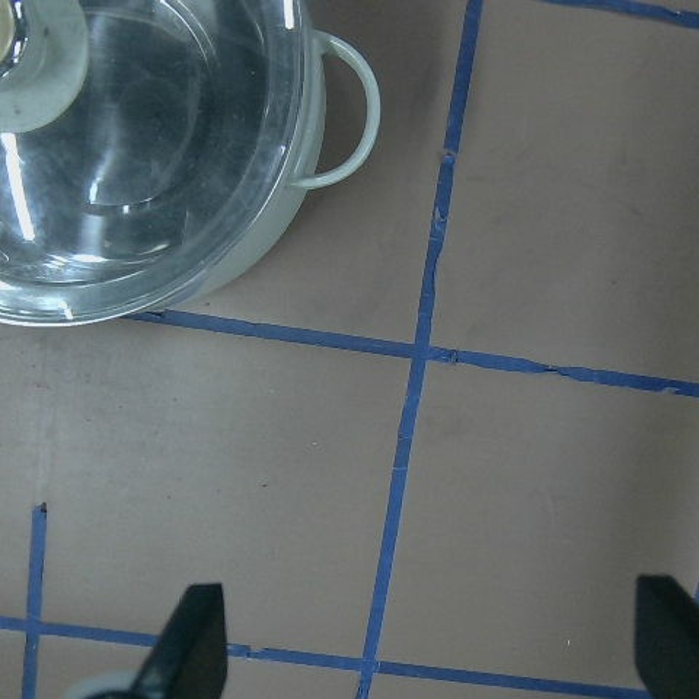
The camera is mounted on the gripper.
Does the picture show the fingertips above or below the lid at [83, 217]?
below

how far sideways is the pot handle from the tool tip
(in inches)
1.3 to the left

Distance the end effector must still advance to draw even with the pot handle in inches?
6.7

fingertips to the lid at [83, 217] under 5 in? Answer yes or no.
no

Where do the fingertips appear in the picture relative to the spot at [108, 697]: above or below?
above

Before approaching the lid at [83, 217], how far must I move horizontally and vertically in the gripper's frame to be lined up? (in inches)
6.7 to the left; 4.3 up

